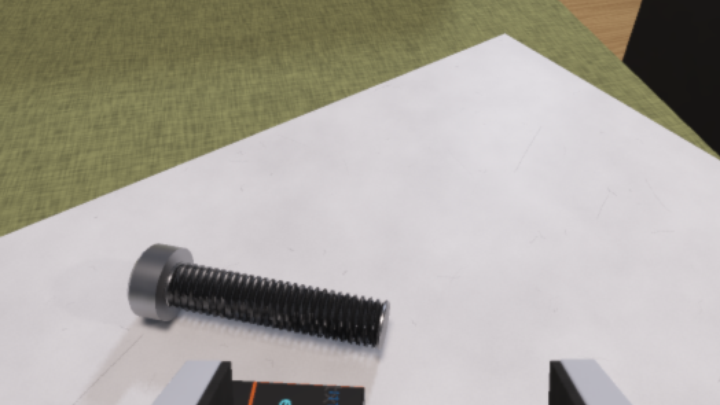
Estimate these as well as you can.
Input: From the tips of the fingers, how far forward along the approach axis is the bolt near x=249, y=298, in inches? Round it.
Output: 4 in.
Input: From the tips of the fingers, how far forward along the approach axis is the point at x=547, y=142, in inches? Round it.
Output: 8 in.
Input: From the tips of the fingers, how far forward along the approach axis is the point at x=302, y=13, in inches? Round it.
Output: 14 in.
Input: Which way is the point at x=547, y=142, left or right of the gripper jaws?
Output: Right.
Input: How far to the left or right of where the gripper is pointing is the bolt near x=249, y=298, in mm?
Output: 56 mm to the left.
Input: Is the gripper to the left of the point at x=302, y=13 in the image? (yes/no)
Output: No.
